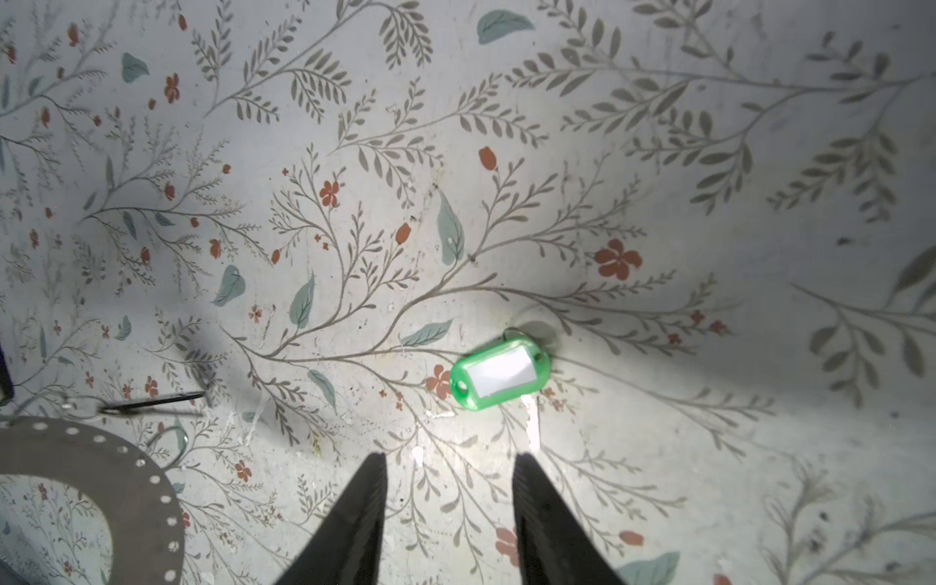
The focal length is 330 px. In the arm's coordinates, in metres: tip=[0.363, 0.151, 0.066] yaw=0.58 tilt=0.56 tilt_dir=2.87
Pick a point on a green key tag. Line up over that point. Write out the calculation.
Green key tag: at (505, 372)
Where the gripper would land: (492, 403)
Offset right in the picture ≈ 0.007 m
Offset up in the picture ≈ 0.014 m
Picture right, in the arm's axes = (cos(yaw), sin(yaw)) = (cos(0.58), sin(0.58)) = (0.836, 0.548)
Picture up, in the arm's axes = (-sin(yaw), cos(yaw)) = (-0.548, 0.836)
Move = offset right · picture right + offset up · picture up = 0.007 · (0.836, 0.548) + 0.014 · (-0.548, 0.836) = (-0.002, 0.016) m
New position = tip + move = (0.363, 0.151) + (-0.002, 0.016) = (0.361, 0.167) m
Length of the move = √((-0.002)² + 0.016²) = 0.016 m
Lined up already (within 0.02 m)? 0.016 < 0.02, so yes
